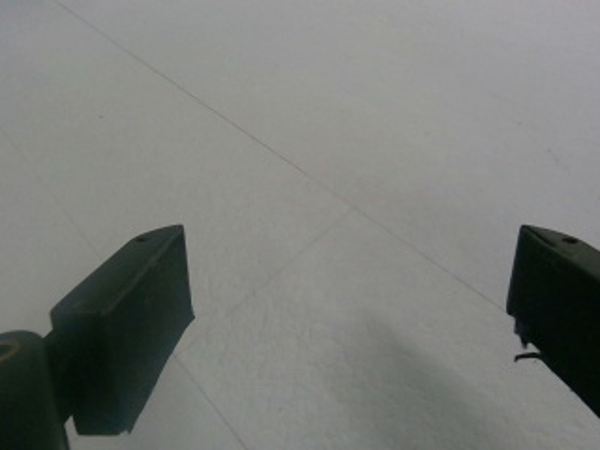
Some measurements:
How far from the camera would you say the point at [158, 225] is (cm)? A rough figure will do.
Approx. 18 centimeters
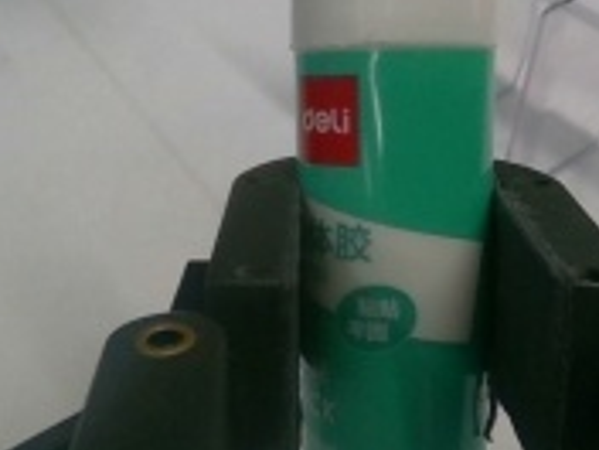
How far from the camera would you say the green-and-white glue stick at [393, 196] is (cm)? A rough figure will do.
Approx. 9 centimeters
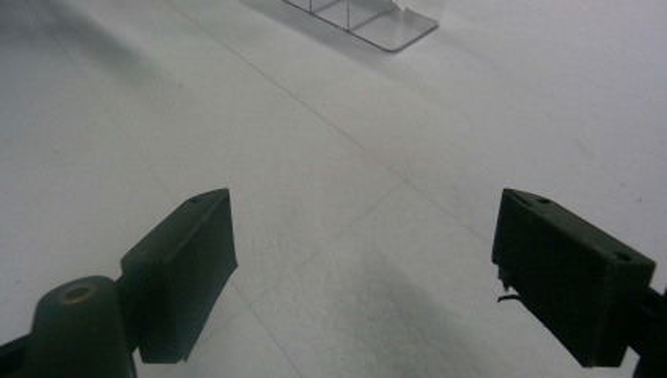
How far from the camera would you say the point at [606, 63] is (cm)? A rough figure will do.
Approx. 23 centimeters
